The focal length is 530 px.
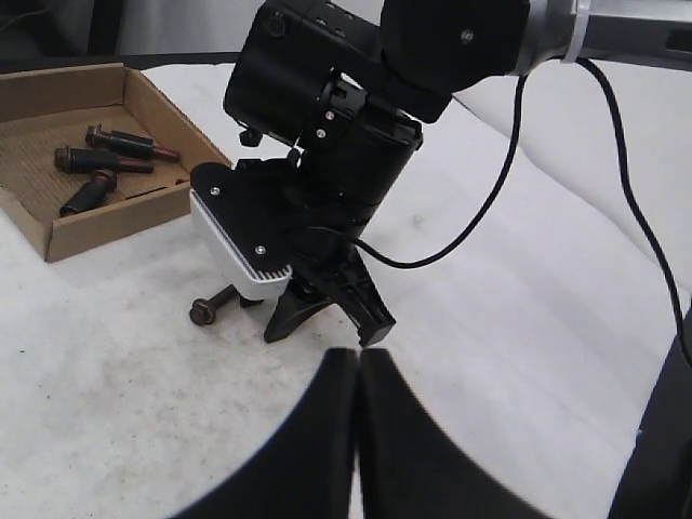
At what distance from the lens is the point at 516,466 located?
41.0cm

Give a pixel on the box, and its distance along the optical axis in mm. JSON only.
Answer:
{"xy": [109, 222], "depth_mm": 379}

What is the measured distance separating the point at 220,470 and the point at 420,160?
0.469 meters

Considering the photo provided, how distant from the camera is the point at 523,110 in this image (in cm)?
80.6

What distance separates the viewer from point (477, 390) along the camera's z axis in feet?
1.469

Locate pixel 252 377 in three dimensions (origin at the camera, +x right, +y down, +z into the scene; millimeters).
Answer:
(-65, 98, 369)

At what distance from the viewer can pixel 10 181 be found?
397mm

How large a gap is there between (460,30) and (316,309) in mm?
206

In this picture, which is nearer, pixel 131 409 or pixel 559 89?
pixel 131 409

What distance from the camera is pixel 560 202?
0.767 m

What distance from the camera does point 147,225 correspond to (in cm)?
41.8

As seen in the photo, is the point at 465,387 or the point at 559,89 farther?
the point at 559,89

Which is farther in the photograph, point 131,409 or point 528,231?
point 528,231

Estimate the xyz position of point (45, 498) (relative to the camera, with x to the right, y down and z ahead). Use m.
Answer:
(-0.152, 0.133, 0.272)

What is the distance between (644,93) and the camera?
0.691 metres

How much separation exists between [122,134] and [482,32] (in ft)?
1.082

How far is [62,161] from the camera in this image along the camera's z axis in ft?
1.365

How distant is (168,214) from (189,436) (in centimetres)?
17.9
